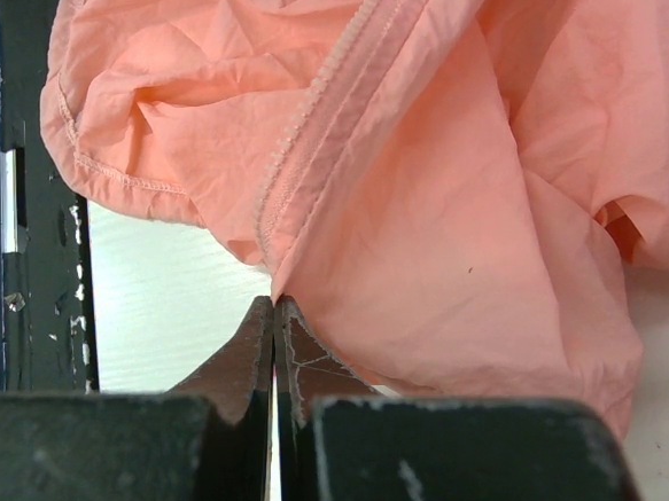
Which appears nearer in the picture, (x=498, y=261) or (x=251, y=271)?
(x=498, y=261)

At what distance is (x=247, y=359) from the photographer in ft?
0.304

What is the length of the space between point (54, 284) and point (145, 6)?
169 mm

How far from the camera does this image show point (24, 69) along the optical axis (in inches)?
12.10

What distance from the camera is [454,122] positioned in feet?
0.507

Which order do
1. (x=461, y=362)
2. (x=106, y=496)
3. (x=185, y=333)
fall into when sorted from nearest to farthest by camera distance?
1. (x=106, y=496)
2. (x=461, y=362)
3. (x=185, y=333)

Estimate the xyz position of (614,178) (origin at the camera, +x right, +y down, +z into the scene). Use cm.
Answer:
(8.1, -2.1, 15.3)

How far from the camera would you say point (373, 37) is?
12.9 cm

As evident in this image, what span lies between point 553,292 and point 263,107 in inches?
5.74

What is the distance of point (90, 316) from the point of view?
10.11 inches

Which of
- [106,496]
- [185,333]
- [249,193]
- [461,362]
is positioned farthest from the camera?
[185,333]

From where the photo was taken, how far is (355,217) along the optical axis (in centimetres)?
15.1

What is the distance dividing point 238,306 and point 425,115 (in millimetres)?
130

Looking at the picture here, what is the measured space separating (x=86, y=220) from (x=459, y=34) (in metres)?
0.226

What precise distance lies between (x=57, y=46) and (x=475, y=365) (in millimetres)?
308

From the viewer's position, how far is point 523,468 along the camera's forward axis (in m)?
0.033

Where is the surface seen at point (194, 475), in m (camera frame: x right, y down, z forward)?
(-0.009, 0.015, 0.032)

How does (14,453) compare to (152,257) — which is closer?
(14,453)

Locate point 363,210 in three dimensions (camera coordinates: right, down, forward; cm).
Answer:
(0.8, -1.2, 15.2)

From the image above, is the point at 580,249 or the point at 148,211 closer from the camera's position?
the point at 580,249

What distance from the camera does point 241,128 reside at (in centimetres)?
22.7

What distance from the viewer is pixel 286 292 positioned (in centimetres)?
13.8

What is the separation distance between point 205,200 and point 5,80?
0.658 feet
